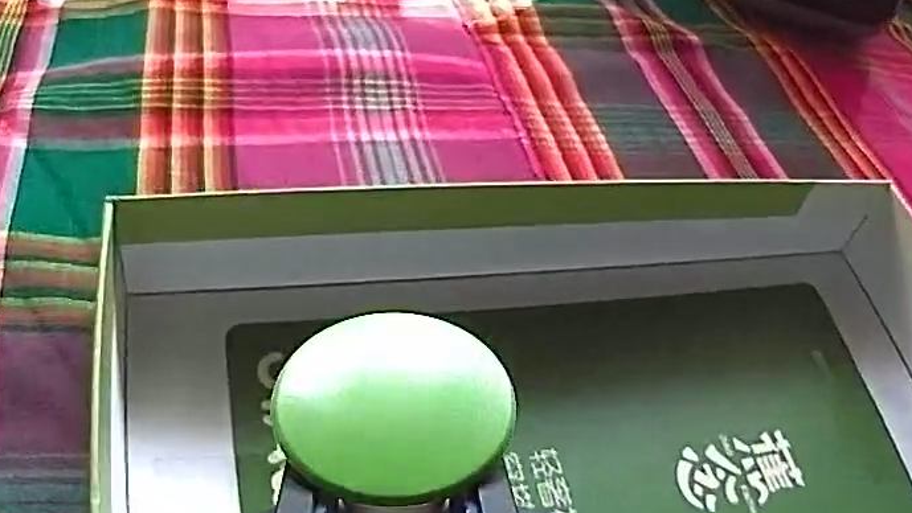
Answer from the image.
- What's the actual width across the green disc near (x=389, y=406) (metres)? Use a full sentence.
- To grasp the green disc near (x=389, y=406), the gripper must open about 0.033 m.
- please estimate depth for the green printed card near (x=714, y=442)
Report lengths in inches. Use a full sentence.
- The range from the camera to the green printed card near (x=714, y=442) is 7.9 in.
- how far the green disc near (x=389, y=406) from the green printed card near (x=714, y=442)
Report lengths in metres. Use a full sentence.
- The distance of the green disc near (x=389, y=406) from the green printed card near (x=714, y=442) is about 0.131 m.
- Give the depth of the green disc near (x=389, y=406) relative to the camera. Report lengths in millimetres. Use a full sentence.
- From where the picture was taken, the green disc near (x=389, y=406) is about 109 mm away.
